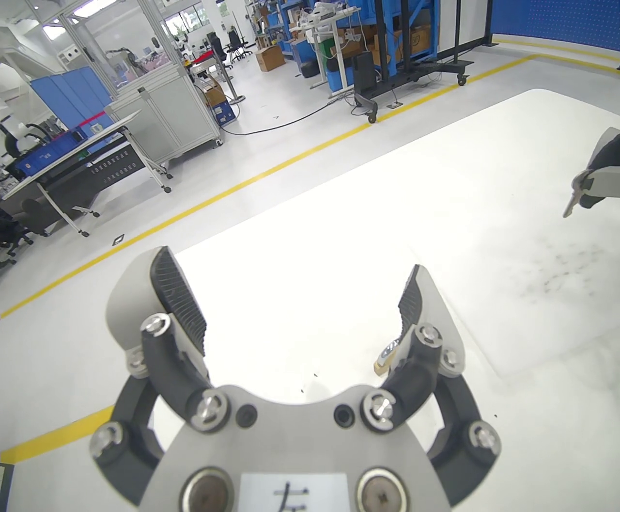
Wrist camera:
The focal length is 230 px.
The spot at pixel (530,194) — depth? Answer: 34 cm
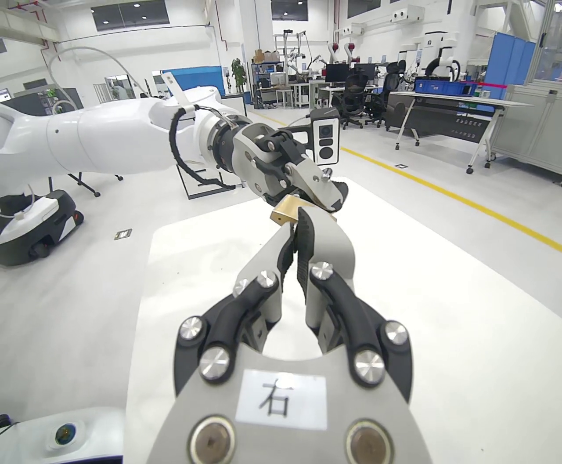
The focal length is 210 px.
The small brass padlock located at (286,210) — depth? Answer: 17 cm
